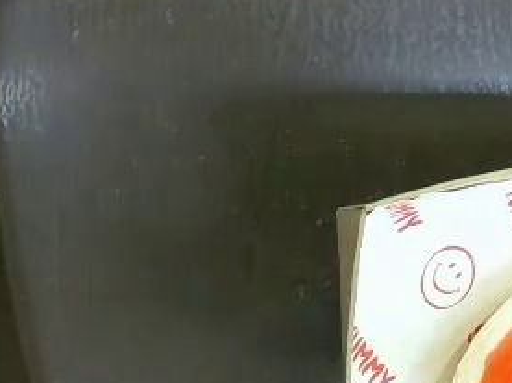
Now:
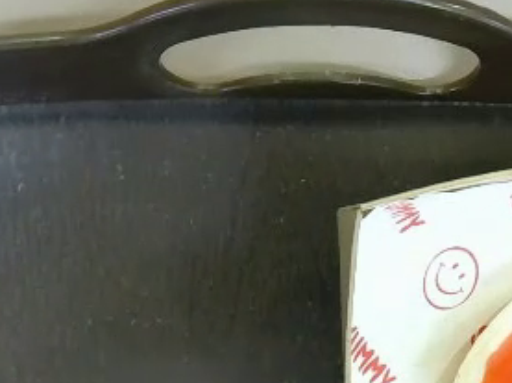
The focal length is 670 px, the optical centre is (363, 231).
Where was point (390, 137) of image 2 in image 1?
out of view
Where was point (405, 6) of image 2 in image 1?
out of view
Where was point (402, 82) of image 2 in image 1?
out of view
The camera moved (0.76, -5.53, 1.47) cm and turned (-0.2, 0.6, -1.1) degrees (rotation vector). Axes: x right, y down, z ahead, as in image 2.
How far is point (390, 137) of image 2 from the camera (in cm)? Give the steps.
Match in image 1: out of view, so can't triangulate
Depth by eye ≈ 19.7 cm
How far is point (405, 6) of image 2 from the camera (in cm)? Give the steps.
Match in image 1: out of view, so can't triangulate
Depth by eye ≈ 15.5 cm
